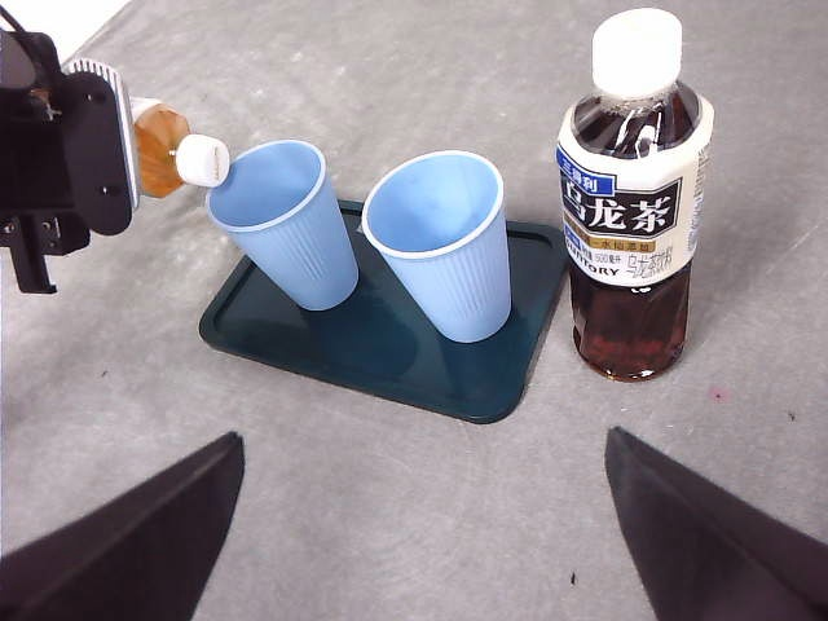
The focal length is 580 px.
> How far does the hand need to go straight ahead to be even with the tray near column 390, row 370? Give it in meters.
0.253 m
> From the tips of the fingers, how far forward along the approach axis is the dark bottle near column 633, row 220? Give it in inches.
5.4 in
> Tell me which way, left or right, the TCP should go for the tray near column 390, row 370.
Left
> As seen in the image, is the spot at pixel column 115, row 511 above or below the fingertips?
Below
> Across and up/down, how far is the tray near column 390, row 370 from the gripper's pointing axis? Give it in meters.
Left by 0.024 m, down by 0.113 m
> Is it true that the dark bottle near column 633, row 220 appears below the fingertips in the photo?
No
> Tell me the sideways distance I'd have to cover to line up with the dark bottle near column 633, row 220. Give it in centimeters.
Right by 8.7 cm
